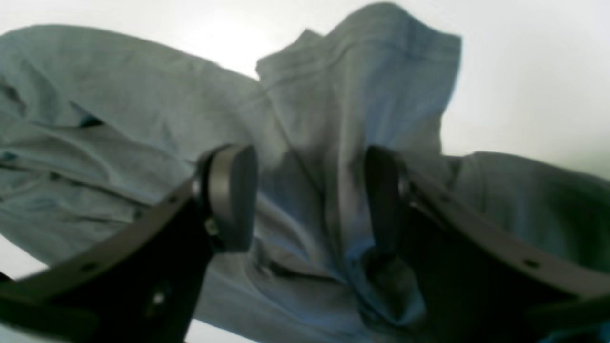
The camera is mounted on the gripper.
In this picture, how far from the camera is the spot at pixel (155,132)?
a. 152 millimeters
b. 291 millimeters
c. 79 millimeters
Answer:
a. 152 millimeters
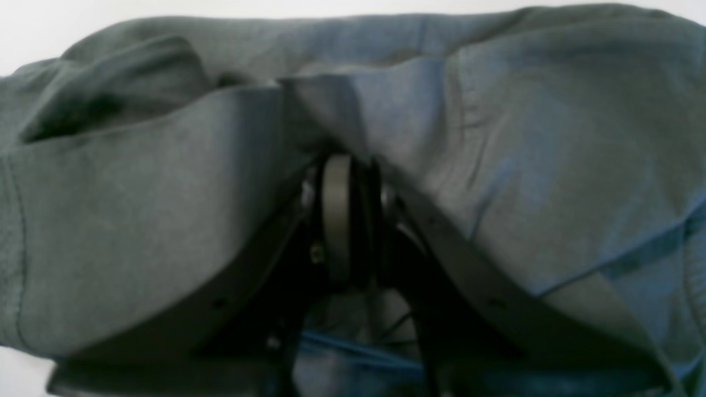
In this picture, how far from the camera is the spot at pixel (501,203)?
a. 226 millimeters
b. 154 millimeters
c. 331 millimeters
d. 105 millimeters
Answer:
d. 105 millimeters
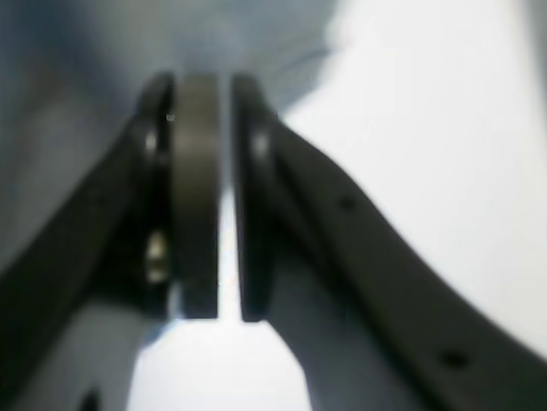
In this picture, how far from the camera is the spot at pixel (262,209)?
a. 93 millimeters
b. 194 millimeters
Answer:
a. 93 millimeters
